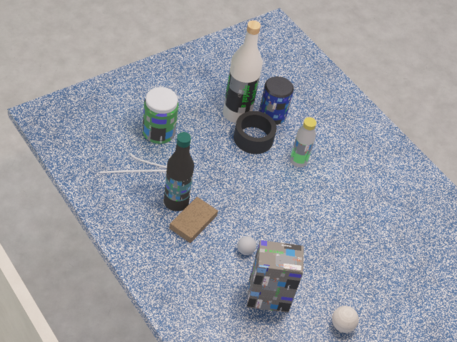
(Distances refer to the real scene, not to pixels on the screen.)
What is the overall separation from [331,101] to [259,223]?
0.46 metres

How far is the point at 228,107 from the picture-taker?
6.756 feet

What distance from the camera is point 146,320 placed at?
1.72 meters

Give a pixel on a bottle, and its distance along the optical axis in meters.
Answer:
(303, 143), 1.951 meters

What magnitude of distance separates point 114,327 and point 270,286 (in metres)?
1.13

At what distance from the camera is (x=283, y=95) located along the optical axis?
2016mm

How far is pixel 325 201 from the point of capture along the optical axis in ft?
6.45

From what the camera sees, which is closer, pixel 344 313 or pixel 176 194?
pixel 344 313

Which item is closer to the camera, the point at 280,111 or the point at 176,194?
the point at 176,194

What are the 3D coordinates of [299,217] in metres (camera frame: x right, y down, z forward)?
(0.168, 0.111, 1.925)

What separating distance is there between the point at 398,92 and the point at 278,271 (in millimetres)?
2065

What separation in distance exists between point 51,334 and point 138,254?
54.4 cm

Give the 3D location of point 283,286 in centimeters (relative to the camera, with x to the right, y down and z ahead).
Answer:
(11.3, 23.9, 168.1)

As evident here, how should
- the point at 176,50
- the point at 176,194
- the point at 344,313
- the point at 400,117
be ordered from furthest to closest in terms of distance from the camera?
the point at 400,117 → the point at 176,50 → the point at 176,194 → the point at 344,313

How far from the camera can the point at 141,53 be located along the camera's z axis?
3.49 m

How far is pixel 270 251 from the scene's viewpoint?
65.12 inches

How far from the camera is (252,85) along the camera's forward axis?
198.7cm

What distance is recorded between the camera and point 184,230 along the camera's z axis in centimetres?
183.7
